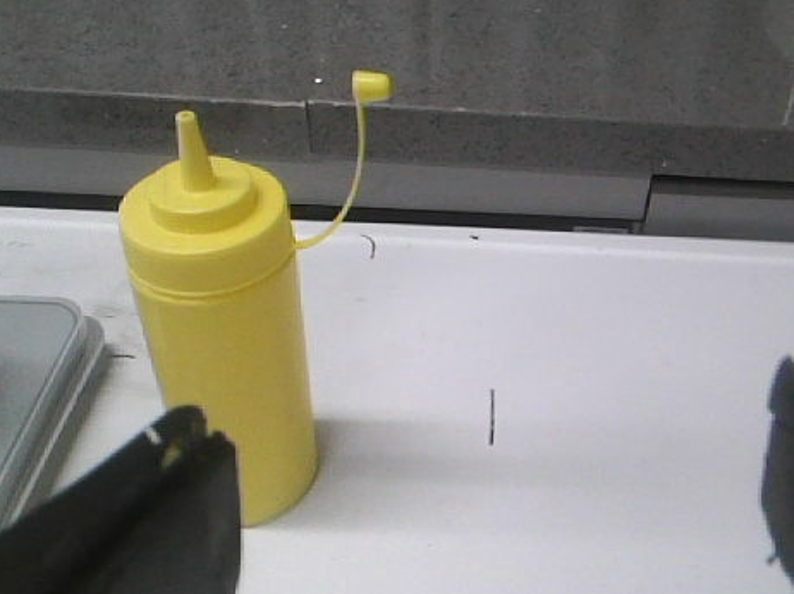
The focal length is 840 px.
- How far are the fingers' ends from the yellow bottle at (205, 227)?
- Roughly 0.211 metres.
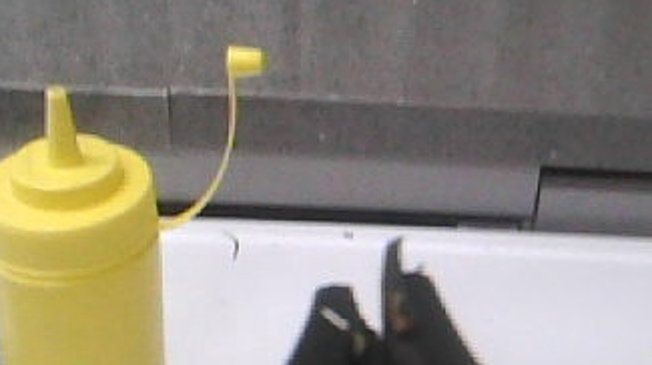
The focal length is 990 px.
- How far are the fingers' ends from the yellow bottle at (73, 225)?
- Roughly 0.240 metres.
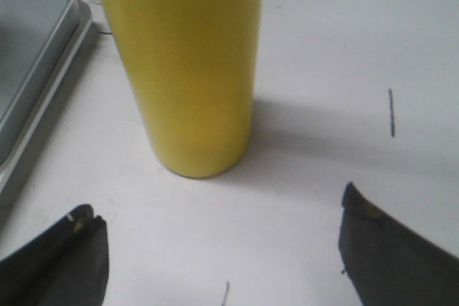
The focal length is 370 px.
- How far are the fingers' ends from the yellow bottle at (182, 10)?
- Roughly 0.071 metres.
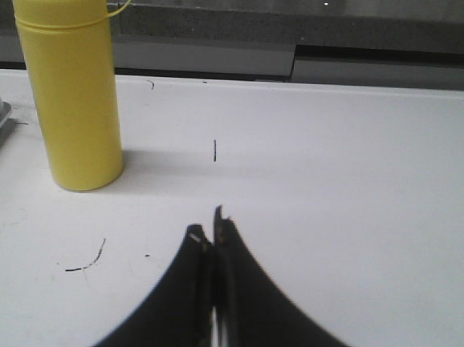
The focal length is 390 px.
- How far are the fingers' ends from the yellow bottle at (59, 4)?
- Roughly 0.203 metres.
